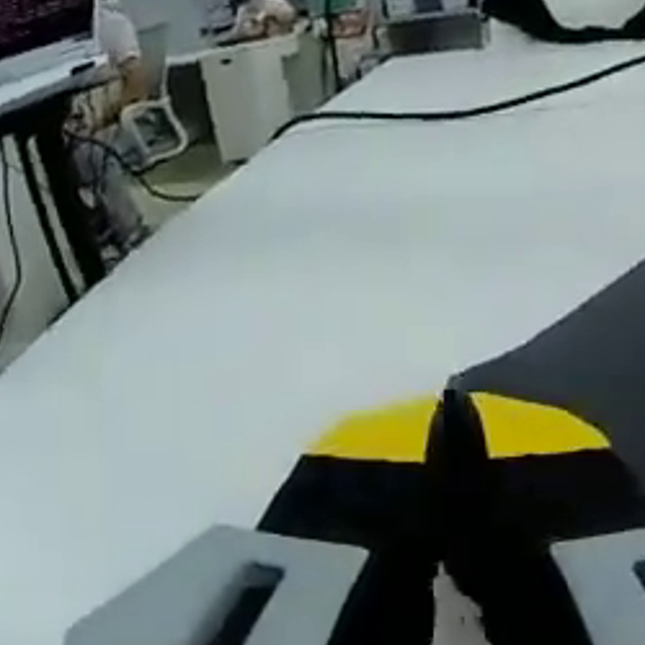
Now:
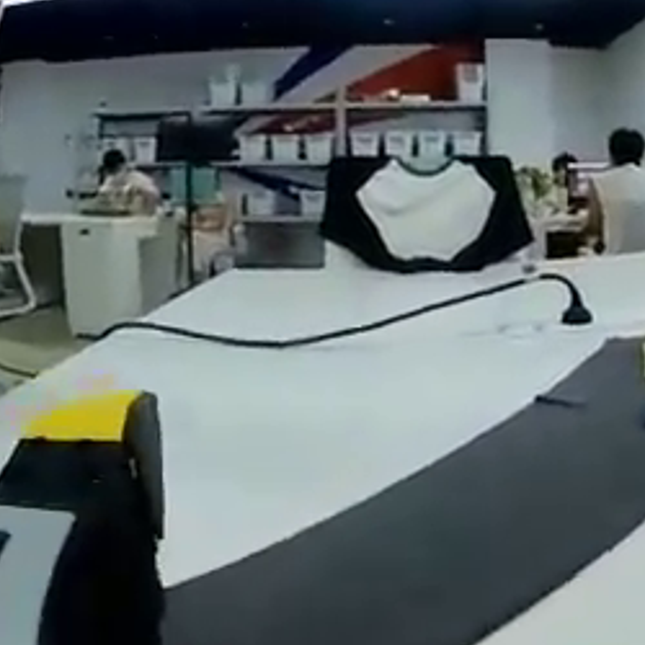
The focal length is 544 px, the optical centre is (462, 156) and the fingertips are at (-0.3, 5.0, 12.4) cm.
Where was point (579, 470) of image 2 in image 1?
out of view
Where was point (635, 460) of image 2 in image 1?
out of view
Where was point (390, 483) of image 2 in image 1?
out of view
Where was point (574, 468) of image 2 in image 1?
out of view
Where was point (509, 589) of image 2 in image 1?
out of view
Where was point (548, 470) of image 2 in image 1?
out of view
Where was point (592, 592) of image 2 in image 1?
out of view
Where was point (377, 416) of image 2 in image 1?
[599, 174]
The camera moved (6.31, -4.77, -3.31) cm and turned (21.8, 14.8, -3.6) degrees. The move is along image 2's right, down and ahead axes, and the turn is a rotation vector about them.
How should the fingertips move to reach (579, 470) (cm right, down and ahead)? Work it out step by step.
Same point in image 1: out of view, so can't triangulate
Estimated depth ≈ 25.6 cm
Right of the camera ≈ 6.4 cm
Down from the camera ≈ 17.1 cm
From the fingertips = (right, down, depth) - fingertips = (6.4, 17.1, 25.6) - (-0.3, 5.0, 12.4) = (6.7, 12.1, 13.2) cm
Between the fingers? no
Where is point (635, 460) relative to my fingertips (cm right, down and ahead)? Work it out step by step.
Same point in image 1: out of view, so can't triangulate
Estimated depth ≈ 25.9 cm
Right of the camera ≈ 9.7 cm
Down from the camera ≈ 17.0 cm
From the fingertips = (right, down, depth) - fingertips = (9.7, 17.0, 25.9) - (-0.3, 5.0, 12.4) = (10.0, 12.0, 13.5) cm
Between the fingers? no
